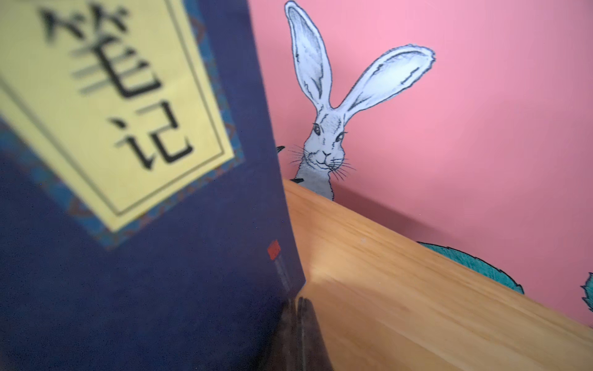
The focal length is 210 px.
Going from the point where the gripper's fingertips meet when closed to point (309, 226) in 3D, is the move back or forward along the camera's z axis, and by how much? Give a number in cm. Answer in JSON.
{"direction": "forward", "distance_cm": 4.1}

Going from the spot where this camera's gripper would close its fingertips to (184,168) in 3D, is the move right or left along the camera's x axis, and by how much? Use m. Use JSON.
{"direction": "left", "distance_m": 0.024}

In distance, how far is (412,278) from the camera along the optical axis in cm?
12.1

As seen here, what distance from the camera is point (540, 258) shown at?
0.270 m

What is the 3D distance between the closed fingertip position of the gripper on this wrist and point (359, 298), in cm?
4.0

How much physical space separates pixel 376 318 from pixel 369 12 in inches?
9.87

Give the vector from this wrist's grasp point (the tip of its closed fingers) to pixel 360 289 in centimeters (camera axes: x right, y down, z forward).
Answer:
(3.8, -0.1, 1.9)

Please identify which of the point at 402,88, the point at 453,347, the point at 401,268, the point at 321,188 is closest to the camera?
the point at 453,347

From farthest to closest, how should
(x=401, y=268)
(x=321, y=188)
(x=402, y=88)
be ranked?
1. (x=321, y=188)
2. (x=402, y=88)
3. (x=401, y=268)

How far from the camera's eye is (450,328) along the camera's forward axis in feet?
0.350

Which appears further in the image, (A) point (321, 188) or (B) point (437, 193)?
(A) point (321, 188)

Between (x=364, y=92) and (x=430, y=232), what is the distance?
22.2 cm

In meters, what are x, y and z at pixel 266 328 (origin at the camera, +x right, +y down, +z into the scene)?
(-0.011, 0.050, 0.082)

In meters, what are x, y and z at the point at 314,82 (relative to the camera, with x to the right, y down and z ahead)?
(0.026, -0.131, 0.265)

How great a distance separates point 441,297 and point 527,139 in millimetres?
207

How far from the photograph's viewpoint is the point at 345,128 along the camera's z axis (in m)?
0.284

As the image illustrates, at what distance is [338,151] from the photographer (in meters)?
0.308

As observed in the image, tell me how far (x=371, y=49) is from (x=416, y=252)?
199mm

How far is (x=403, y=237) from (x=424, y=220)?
21.3 cm

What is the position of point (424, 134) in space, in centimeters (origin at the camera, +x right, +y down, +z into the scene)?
(15.5, -6.5, 24.6)

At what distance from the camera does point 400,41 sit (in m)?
0.209

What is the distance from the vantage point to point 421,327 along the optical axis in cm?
10.5

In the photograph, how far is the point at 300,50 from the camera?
9.86 inches

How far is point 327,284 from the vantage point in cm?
11.3

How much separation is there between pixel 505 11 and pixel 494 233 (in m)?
0.238

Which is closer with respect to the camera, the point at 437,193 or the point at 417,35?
the point at 417,35

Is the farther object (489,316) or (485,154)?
(485,154)
